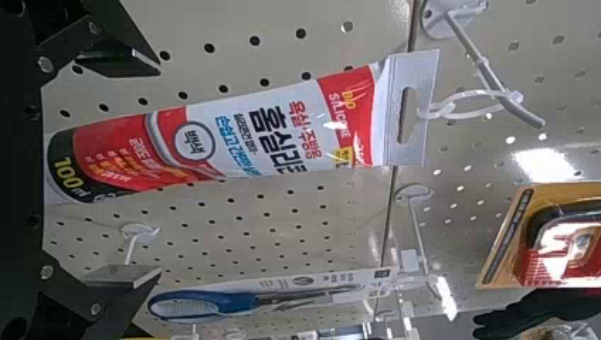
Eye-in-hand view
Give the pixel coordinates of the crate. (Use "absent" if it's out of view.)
absent
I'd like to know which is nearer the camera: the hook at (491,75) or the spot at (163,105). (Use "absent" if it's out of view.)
The hook at (491,75).
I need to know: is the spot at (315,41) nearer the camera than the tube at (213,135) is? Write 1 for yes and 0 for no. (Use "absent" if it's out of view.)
0
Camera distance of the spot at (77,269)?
0.365 m.
